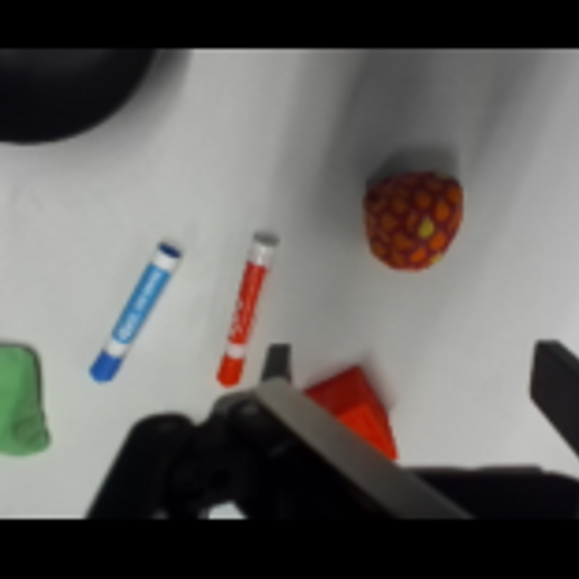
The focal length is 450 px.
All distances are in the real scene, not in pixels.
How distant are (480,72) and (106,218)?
0.885ft

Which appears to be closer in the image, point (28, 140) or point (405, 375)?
point (28, 140)

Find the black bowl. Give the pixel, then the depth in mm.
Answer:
(24, 95), 286 mm

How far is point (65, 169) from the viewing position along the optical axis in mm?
317

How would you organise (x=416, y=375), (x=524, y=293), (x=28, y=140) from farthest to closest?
(x=416, y=375) → (x=524, y=293) → (x=28, y=140)

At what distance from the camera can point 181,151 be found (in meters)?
0.309

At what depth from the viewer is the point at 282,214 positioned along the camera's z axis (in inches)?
12.58

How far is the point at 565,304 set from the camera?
1.090ft

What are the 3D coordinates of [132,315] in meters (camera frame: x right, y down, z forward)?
(-0.113, 0.019, 0.337)

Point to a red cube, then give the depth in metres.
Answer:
[353,409], 0.326 metres

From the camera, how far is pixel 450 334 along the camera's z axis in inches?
13.60

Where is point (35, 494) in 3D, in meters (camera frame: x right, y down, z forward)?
(-0.223, 0.182, 0.417)

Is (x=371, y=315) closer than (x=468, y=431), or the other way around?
(x=371, y=315)

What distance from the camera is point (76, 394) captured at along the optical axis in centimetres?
37.9

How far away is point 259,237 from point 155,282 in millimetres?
80

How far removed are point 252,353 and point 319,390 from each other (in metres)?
0.061

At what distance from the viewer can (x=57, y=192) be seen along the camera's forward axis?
12.72 inches

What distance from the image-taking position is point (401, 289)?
0.334 m

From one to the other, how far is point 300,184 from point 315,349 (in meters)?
0.128
